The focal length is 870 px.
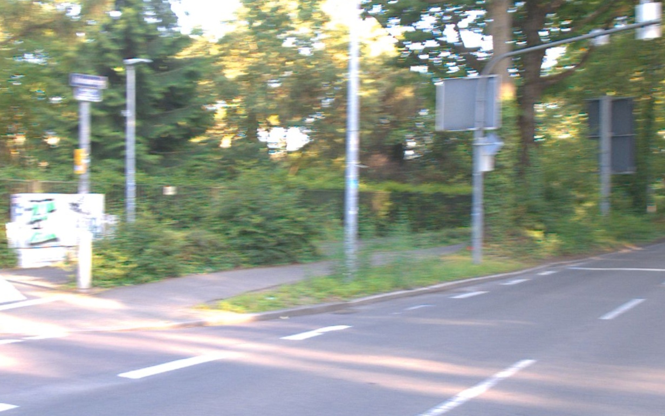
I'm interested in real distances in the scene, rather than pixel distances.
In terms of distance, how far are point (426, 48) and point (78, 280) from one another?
17.9 meters

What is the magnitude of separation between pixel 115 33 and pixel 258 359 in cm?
1835

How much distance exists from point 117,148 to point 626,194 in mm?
27269

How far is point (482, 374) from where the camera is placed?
329 inches

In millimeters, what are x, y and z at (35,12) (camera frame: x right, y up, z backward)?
(-7070, 4435, -20430)

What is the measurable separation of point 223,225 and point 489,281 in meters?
6.05

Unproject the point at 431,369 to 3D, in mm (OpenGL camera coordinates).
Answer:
(980, -1514, -8661)

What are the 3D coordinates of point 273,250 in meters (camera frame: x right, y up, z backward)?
(-1.34, -0.91, -19.85)

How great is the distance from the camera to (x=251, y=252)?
18.7 metres

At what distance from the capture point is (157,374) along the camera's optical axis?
8.31m

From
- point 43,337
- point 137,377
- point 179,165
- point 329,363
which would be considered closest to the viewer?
point 137,377

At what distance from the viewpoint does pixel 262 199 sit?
19.4m

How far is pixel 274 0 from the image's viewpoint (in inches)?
824

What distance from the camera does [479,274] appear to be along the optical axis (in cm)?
1968

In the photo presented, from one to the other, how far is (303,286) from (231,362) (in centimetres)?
712

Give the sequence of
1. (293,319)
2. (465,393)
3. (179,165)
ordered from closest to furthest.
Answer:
(465,393) → (293,319) → (179,165)

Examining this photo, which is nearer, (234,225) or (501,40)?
(234,225)

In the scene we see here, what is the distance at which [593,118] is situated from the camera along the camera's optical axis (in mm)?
37486

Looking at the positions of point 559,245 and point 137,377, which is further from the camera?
point 559,245

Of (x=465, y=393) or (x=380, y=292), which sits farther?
(x=380, y=292)

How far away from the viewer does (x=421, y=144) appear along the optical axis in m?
47.6

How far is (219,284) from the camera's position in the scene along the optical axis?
15910 mm

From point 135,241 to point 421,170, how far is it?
129 feet
